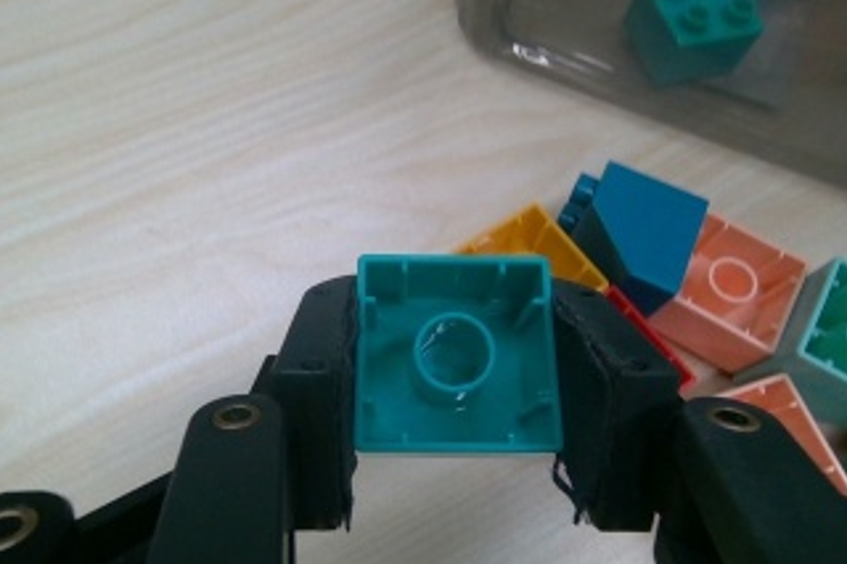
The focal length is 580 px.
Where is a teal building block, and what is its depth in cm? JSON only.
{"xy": [456, 395], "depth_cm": 8.9}
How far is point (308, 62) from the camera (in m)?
0.214
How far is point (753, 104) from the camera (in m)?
0.206
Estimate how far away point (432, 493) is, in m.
0.155
